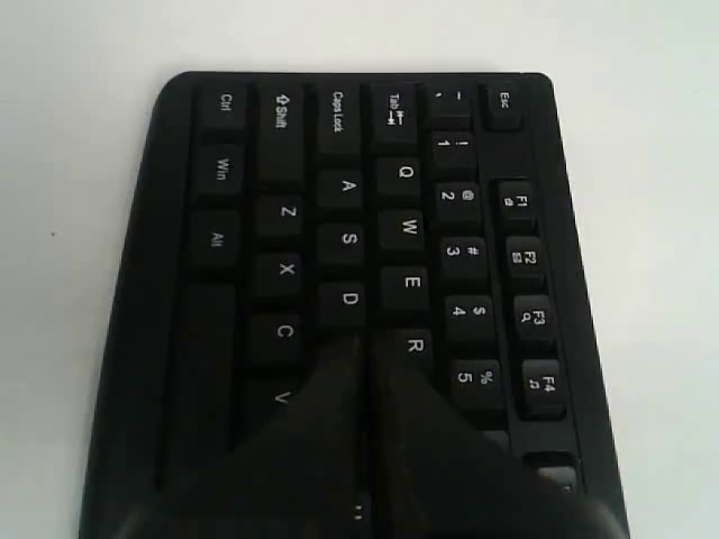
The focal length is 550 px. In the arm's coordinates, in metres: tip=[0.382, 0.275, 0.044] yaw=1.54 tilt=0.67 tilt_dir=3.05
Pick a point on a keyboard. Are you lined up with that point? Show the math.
Keyboard: at (349, 185)
Going straight down, the gripper lands at: (356, 406)
Error right in the picture ≈ -0.003 m
Error up in the picture ≈ 0.066 m
Picture right, in the arm's axes = (cos(yaw), sin(yaw)) = (cos(1.54), sin(1.54)) = (0.031, 1.000)
Picture up, in the arm's axes = (-sin(yaw), cos(yaw)) = (-1.000, 0.031)
Move = error right × picture right + error up × picture up = -0.003 × (0.031, 1.000) + 0.066 × (-1.000, 0.031) = (-0.066, -0.001) m
Goal = tip + move = (0.382, 0.275) + (-0.066, -0.001) = (0.316, 0.274) m
Distance to move = √((-0.066)² + (-0.001)²) = 0.066 m
Lined up (within 0.02 m)? 0.066 ≥ 0.02, so no
